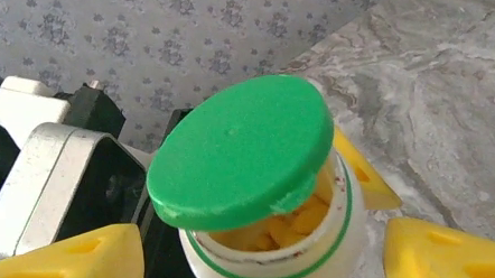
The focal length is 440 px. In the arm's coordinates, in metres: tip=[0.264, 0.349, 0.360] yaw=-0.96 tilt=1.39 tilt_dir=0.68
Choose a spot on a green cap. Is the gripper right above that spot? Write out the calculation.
Green cap: at (240, 164)
Going straight down, the gripper lands at: (262, 241)
Offset right in the image ≈ 0.005 m, after correcting for the viewing angle (in raw pixels, the point is left of the landing spot)
Offset up in the image ≈ 0.002 m
Image right, in the arm's axes = (cos(yaw), sin(yaw)) = (cos(-0.96), sin(-0.96)) = (0.574, -0.819)
Image up, in the arm's axes = (-sin(yaw), cos(yaw)) = (0.819, 0.574)
Move = offset right × image right + offset up × image up = 0.005 × (0.574, -0.819) + 0.002 × (0.819, 0.574) = (0.005, -0.003) m
New position = tip + move = (0.264, 0.349) + (0.005, -0.003) = (0.269, 0.346) m
Length of the move = √(0.005² + (-0.003)²) = 0.006 m
Lined up (within 0.02 m)? 0.006 < 0.02, so yes
